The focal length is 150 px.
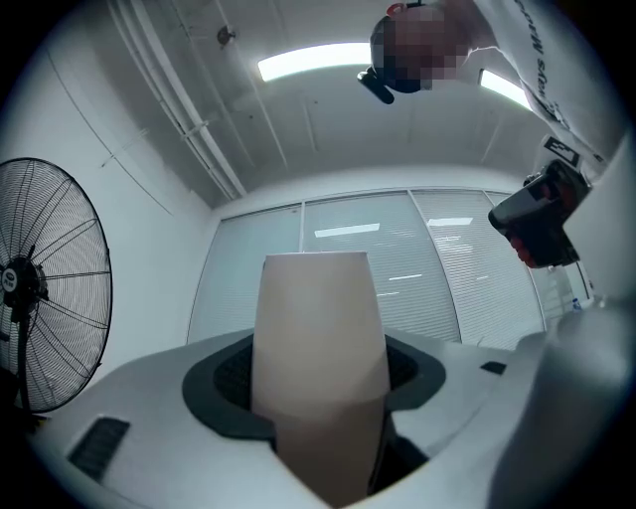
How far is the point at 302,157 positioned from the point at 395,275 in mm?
2260

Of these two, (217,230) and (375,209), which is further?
(217,230)

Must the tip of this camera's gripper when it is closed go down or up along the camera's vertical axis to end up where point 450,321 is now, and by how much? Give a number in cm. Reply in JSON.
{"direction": "down", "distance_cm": 42.8}

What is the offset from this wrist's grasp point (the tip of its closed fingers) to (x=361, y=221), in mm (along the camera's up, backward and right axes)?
(356, -1245, 390)

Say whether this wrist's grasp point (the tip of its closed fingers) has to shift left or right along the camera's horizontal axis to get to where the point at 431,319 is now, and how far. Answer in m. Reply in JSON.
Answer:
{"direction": "right", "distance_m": 0.775}

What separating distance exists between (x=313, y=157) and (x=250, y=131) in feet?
3.760

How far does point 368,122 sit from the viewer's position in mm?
1850

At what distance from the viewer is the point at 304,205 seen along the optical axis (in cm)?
158.4

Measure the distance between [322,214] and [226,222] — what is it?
1.278 m

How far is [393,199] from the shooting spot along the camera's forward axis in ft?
4.694

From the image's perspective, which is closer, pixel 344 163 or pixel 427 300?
pixel 427 300

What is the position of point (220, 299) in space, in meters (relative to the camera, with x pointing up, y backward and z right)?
(-0.430, -1.214, -0.912)

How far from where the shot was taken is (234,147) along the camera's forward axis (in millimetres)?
2017

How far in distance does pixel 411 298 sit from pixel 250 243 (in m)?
1.534

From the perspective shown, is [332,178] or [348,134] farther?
[348,134]

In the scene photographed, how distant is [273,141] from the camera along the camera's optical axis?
2.110 metres

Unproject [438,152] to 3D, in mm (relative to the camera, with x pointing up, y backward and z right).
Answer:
(1677, -1806, 1993)

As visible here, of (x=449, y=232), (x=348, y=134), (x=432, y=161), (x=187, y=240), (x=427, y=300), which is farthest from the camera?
(x=348, y=134)

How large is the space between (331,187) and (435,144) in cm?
226.9

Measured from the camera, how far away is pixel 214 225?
69.34 inches

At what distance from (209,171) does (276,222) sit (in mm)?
1153

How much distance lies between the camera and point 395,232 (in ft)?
4.041

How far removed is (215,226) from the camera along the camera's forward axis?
1745 mm

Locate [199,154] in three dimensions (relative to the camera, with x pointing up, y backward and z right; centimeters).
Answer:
(115.7, -128.3, -139.2)

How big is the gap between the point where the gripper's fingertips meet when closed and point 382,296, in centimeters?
101.8

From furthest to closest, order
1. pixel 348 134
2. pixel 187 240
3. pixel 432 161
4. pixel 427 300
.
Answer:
pixel 348 134 > pixel 432 161 > pixel 187 240 > pixel 427 300

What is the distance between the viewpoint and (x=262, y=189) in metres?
1.940
